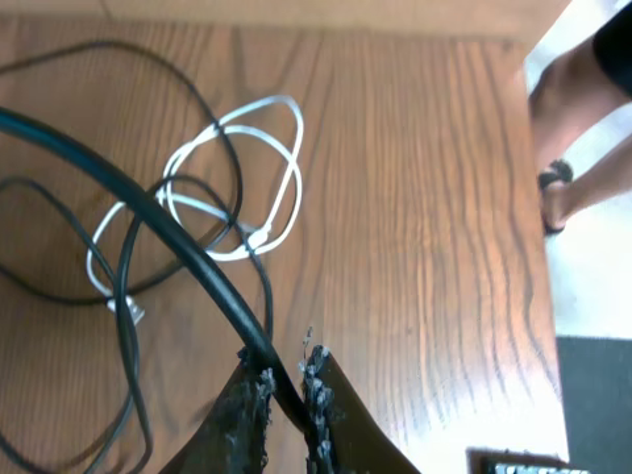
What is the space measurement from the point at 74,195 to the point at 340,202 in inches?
8.56

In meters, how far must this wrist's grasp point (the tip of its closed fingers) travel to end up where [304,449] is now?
0.23

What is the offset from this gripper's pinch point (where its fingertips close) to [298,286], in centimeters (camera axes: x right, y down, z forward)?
(-0.5, 0.3, 23.2)

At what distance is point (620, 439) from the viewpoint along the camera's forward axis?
110.4 cm

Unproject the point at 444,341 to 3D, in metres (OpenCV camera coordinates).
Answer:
(0.094, 0.077, 0.324)

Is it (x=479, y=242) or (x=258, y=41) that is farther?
(x=258, y=41)

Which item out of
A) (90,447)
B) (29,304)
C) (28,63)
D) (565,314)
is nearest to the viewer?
(90,447)

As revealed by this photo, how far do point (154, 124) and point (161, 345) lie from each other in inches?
7.35

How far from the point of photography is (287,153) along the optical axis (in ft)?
1.18

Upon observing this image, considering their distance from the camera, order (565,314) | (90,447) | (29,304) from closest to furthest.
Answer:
(90,447), (29,304), (565,314)

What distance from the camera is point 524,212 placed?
1.181ft

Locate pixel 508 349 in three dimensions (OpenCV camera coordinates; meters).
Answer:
(0.141, 0.083, 0.326)

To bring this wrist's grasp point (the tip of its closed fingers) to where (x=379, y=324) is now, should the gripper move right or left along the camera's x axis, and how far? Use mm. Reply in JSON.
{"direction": "right", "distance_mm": 56}

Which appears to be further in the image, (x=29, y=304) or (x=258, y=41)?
(x=258, y=41)

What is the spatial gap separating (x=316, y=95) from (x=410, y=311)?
0.20 meters

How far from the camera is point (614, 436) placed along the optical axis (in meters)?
1.10

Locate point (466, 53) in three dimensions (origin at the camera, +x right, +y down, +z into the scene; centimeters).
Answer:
(13.8, -16.9, 40.3)

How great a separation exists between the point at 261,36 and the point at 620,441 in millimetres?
1262

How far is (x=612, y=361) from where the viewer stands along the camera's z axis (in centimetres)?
116.0

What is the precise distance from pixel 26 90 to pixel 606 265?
4.554 feet

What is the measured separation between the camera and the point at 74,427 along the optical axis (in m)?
0.28

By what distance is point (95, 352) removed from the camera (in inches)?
11.76

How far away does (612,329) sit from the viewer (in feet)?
3.89

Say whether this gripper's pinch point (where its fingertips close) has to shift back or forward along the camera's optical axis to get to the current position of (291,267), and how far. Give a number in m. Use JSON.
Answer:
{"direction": "forward", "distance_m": 0.236}

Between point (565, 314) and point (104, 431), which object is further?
point (565, 314)

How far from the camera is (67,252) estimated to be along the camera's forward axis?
31.8 cm

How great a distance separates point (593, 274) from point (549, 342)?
1068 mm
